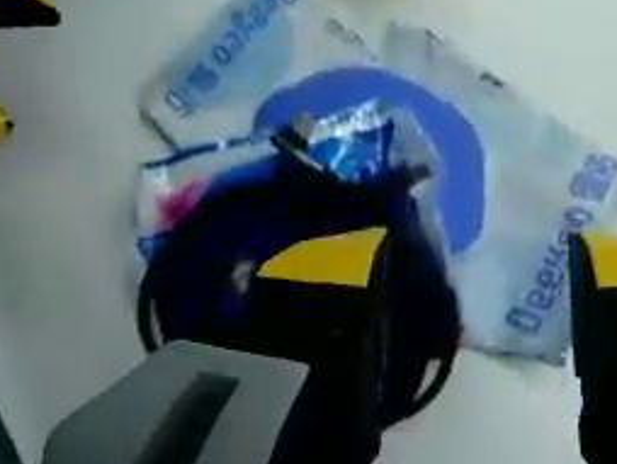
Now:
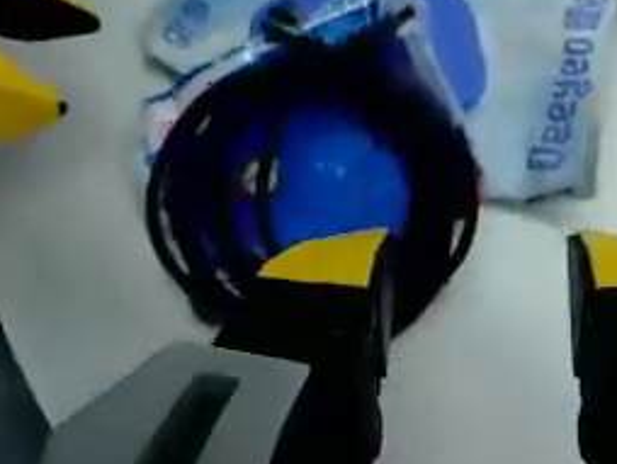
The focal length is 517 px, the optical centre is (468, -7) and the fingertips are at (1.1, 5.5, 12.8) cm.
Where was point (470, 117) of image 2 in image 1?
[461, 265]
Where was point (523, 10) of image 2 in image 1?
[533, 161]
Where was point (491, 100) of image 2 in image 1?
[485, 245]
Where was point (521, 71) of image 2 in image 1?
[519, 223]
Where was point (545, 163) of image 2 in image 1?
[524, 326]
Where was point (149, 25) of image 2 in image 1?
[152, 86]
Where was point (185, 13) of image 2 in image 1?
[191, 81]
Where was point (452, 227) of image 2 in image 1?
[427, 365]
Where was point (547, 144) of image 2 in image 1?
[530, 307]
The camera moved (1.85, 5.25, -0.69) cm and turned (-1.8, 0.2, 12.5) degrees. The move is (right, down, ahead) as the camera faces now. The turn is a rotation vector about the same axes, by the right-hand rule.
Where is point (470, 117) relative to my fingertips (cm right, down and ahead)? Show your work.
In image 1: (461, 265)
Lens distortion: too large to triangulate
Depth by eye ≈ 20.0 cm
Right of the camera = (x - centre x) × depth / focal length = (470 - 468) × 20.0 / 517 = 0.1 cm
Down from the camera = (y - centre y) × depth / focal length = (117 - (-7)) × 20.0 / 517 = 4.8 cm
From the fingertips = (right, down, depth) - fingertips = (0.1, 4.8, 20.0) - (1.1, 5.5, 12.8) = (-1.0, -0.7, 7.2) cm
Between the fingers? no
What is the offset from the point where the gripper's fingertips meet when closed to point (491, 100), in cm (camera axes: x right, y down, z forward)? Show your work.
In image 1: (485, 245)
Lens distortion: too large to triangulate
Depth by eye ≈ 20.4 cm
Right of the camera = (x - centre x) × depth / focal length = (491 - 468) × 20.4 / 517 = 0.9 cm
Down from the camera = (y - centre y) × depth / focal length = (100 - (-7)) × 20.4 / 517 = 4.2 cm
From the fingertips = (right, down, depth) - fingertips = (0.9, 4.2, 20.4) - (1.1, 5.5, 12.8) = (-0.2, -1.3, 7.6) cm
Between the fingers? no
